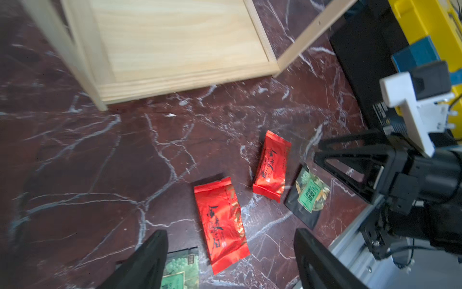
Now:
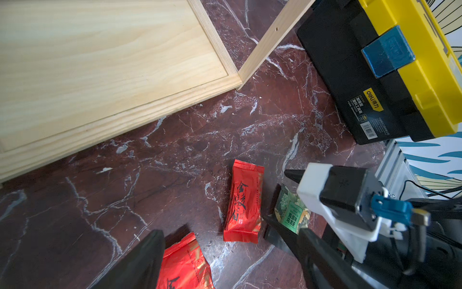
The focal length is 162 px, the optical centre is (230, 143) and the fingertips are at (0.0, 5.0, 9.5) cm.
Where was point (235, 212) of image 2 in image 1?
[264, 171]
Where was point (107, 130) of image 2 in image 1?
[179, 83]
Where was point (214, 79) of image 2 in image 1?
[258, 63]
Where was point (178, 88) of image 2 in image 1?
[231, 64]
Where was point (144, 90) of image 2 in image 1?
[206, 60]
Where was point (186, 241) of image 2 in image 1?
[224, 183]
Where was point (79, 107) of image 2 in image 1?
[163, 63]
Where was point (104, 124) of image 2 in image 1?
[178, 79]
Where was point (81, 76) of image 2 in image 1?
[166, 42]
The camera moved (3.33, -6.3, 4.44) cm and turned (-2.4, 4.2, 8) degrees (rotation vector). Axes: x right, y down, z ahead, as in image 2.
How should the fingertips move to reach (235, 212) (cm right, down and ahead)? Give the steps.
Match in image 1: (264, 171)
Lens distortion: small
Corrected for the turn = (264, 171) rotated by (2.4, -4.2, -8) degrees = (255, 160)
Parallax in y = 160 - 212 = -52 px
Pixels from centre = 160 - 143 = 17 px
Depth = (focal length * move down - pixels from centre * move ahead) / parallax = (162 * (-6.3) - 17 * 4.44) / (-52) = (-1020.6 - 75.48) / (-52) = -1096.08 / (-52) = 21.1 cm
Right of the camera ≈ 0.6 cm
Down from the camera ≈ 8.4 cm
Offset = (right, down, depth) - fingertips = (0.6, 8.4, 21.1) - (0.0, 5.0, 9.5) = (0.6, 3.4, 11.6) cm
Would closing now pinch that exact spot? no
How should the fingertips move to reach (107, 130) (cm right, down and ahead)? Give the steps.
Match in image 1: (179, 83)
Lens distortion: small
Corrected for the turn = (179, 83) rotated by (2.4, -4.2, -8) degrees = (156, 82)
Parallax in x = 156 - 107 = 49 px
Pixels from centre = 156 - 230 = -74 px
Depth = (focal length * move right - pixels from centre * move ahead) / parallax = (162 * 3.33 - (-74) * 4.44) / 49 = (539.46 - (-328.56)) / 49 = 868.02 / 49 = 17.7 cm
Right of the camera = (x - centre x) * depth / focal length = (107 - 230) * 17.7 / 162 = -13.4 cm
Down from the camera = (y - centre y) * depth / focal length = (130 - 143) * 17.7 / 162 = -1.4 cm
Offset = (right, down, depth) - fingertips = (-13.4, -1.4, 17.7) - (0.0, 5.0, 9.5) = (-13.4, -6.4, 8.2) cm
Would closing now pinch that exact spot? no
